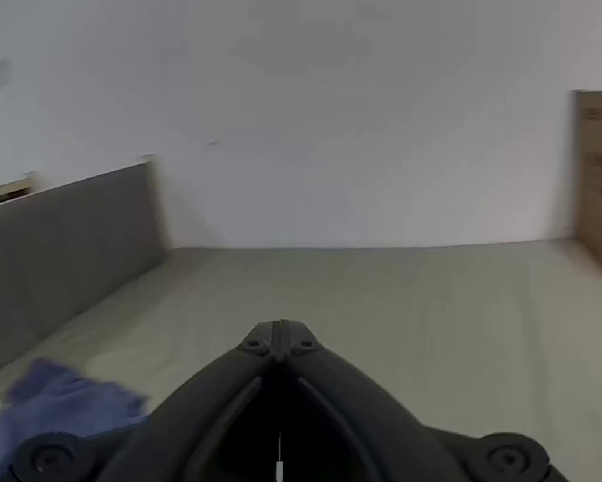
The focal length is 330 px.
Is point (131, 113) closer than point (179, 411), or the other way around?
point (179, 411)

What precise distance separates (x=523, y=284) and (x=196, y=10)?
133.1 cm

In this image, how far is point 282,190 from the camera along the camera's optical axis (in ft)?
3.594

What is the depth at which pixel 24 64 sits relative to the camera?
3.799 ft

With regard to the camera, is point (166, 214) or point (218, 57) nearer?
point (218, 57)

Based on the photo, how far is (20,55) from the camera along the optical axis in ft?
3.754

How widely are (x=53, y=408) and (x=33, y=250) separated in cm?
39.8

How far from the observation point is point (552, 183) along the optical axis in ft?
2.846

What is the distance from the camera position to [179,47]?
0.982 m

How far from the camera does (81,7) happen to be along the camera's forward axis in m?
0.986

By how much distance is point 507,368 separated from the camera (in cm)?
50.7

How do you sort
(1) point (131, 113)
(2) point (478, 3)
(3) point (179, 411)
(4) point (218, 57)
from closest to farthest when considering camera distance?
(3) point (179, 411), (2) point (478, 3), (4) point (218, 57), (1) point (131, 113)

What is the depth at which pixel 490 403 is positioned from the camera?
1.469ft

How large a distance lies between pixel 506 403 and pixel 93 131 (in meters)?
1.625

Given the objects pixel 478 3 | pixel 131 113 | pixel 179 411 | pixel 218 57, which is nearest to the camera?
pixel 179 411

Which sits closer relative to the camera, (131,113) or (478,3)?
(478,3)

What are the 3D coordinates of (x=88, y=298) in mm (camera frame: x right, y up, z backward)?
(-606, -188, -826)

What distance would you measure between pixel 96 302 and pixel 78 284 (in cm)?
8.9

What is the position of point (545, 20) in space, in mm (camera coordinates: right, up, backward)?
(785, 639, -683)

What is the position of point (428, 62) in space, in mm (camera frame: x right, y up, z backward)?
(390, 515, -837)

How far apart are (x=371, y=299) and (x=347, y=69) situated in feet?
2.199

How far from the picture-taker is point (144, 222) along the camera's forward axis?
1087mm

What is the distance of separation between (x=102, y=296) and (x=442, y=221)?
1079 mm
